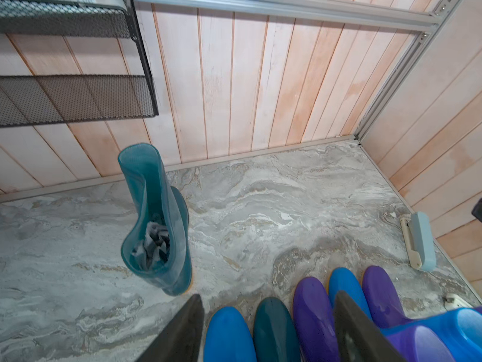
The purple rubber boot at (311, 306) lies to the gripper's right.
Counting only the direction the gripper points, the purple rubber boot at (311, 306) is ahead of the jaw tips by 7.9 in.
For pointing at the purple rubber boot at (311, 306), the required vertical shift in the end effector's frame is down.
